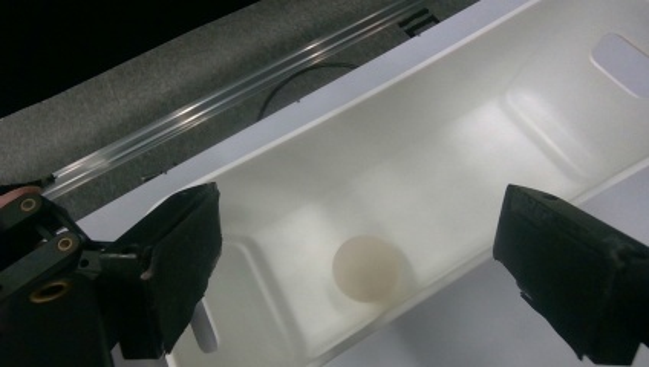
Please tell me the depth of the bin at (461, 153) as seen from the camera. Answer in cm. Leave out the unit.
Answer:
24.8
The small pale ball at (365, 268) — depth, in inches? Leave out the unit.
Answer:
9.0
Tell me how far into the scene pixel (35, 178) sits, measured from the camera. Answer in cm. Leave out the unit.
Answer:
113.4
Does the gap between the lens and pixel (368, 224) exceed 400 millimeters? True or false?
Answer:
False.
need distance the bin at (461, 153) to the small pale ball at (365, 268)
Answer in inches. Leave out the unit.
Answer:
4.4
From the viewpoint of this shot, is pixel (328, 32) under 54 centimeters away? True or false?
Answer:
False.
